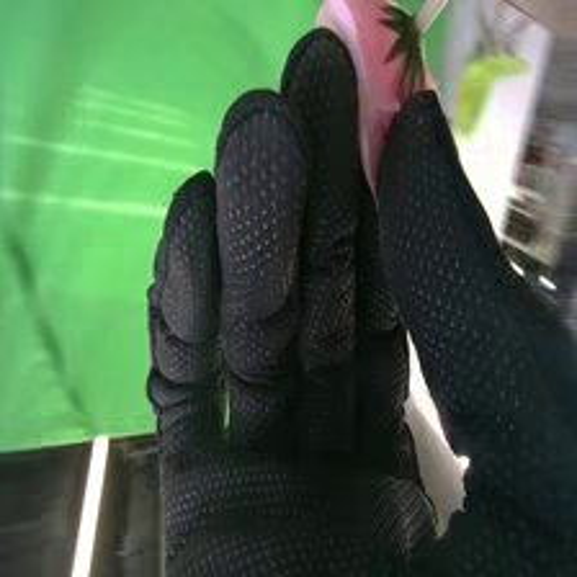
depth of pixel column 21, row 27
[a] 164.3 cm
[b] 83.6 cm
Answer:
b
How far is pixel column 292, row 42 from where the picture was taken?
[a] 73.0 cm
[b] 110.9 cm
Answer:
b
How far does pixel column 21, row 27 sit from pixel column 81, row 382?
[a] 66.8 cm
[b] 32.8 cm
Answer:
a
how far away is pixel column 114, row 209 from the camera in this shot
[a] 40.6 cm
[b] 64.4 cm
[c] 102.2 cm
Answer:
c
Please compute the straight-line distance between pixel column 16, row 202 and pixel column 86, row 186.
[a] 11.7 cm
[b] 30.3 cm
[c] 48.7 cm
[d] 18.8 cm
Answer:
d
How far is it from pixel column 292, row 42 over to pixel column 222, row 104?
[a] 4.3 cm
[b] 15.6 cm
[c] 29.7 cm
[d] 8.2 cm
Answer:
c
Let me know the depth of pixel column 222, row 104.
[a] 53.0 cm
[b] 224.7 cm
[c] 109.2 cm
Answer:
c
